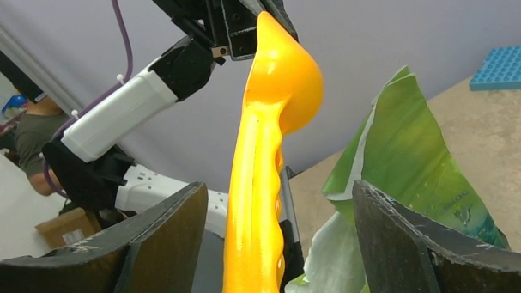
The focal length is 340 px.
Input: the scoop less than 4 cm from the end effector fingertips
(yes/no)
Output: no
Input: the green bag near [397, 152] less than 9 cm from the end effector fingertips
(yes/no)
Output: no
